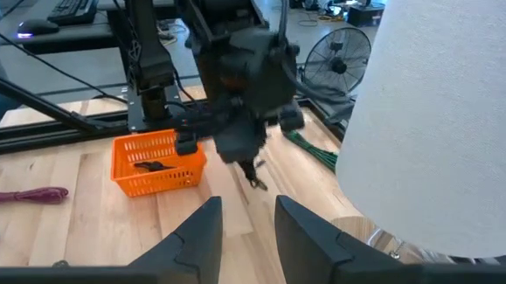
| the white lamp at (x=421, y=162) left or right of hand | Right |
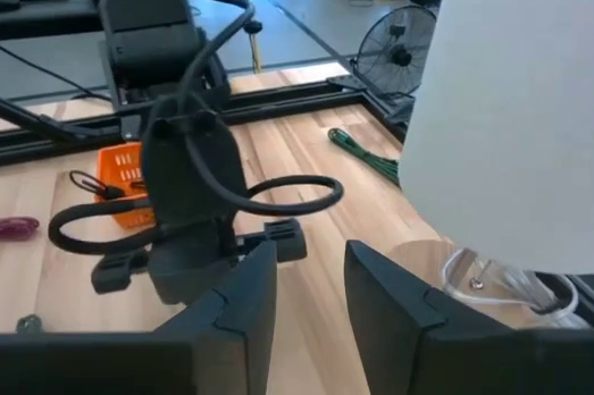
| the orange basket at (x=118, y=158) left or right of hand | Left |
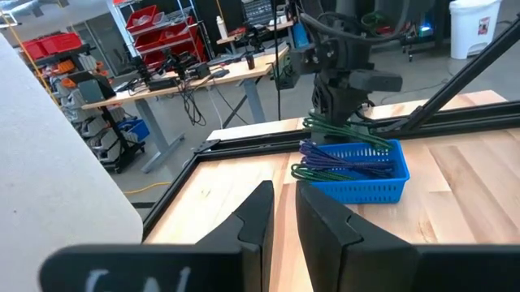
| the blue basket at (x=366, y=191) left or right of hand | Right |
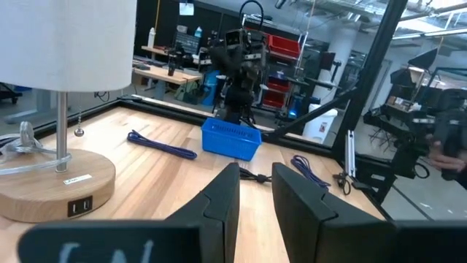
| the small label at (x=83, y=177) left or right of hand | Left |
